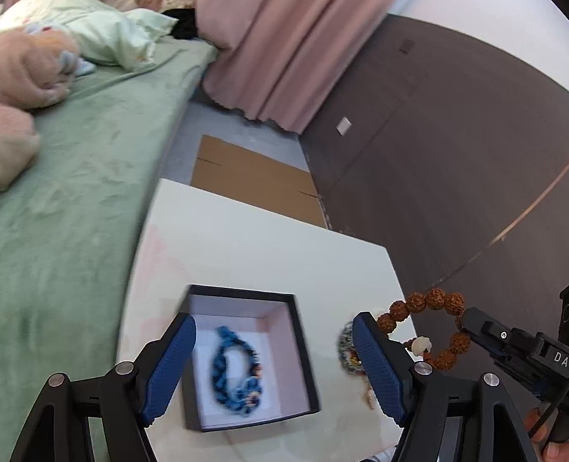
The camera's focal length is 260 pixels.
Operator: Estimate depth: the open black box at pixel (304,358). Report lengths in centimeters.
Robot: Approximately 20.8 cm.
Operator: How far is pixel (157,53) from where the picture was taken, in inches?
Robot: About 25.6 in from the camera.
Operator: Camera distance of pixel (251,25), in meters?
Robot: Depth: 1.098 m.
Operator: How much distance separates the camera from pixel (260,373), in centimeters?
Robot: It's 22.2 cm away.
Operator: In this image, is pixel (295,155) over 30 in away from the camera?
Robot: Yep
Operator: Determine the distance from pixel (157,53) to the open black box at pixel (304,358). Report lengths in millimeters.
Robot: The distance is about 957 mm.
